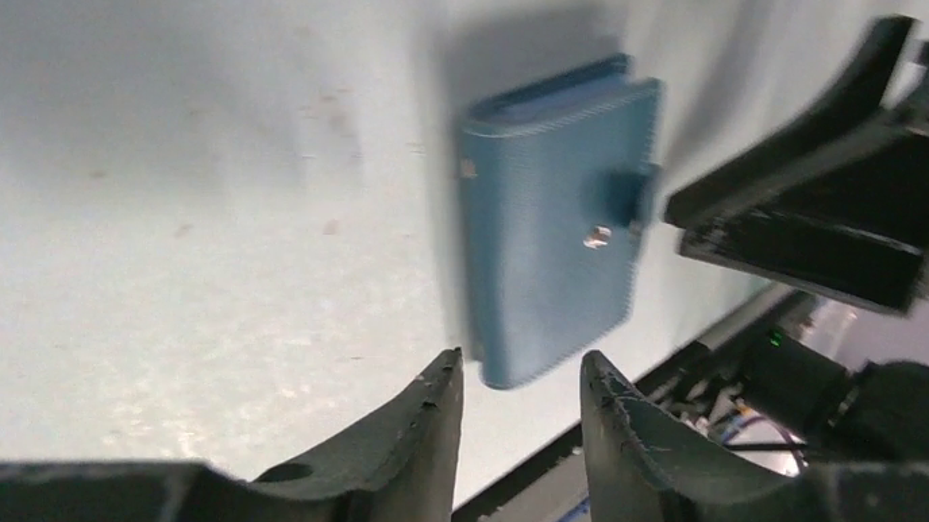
What length does the wallet seen at [558, 170] have? (in cm) Roughly is fine. Answer in JSON. Answer: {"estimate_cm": 11}
The wallet seen at [558, 170] is how far from the camera? (in cm) Roughly is fine. Answer in JSON. Answer: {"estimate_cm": 18}
